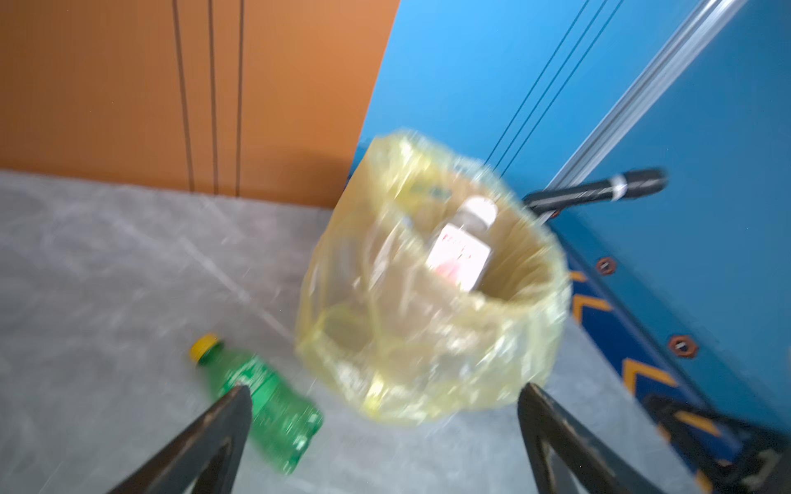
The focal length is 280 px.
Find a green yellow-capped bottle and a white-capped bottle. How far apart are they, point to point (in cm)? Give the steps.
Green yellow-capped bottle: at (286, 417), depth ≈ 27.6 cm
White-capped bottle: at (459, 254), depth ≈ 28.3 cm
Offset in the image plane ≈ 23.1 cm
Depth offset = 28.3 − 27.6 = 0.7 cm
Distance = √(offset in the image plane² + depth offset²) = √(23.1² + 0.7²) = 23.1 cm
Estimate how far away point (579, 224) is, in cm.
74.3
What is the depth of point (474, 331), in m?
0.19
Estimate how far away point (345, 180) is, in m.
0.58
